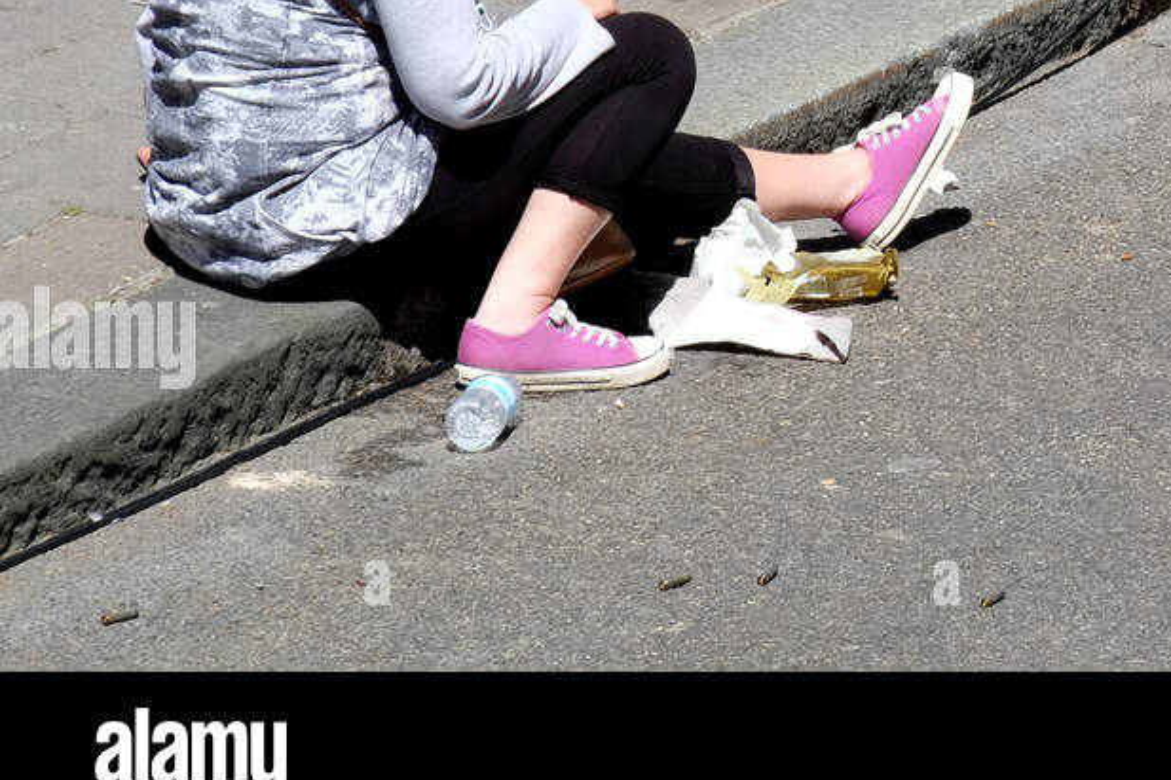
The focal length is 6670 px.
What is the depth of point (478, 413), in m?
9.102
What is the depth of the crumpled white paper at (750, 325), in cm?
957.8
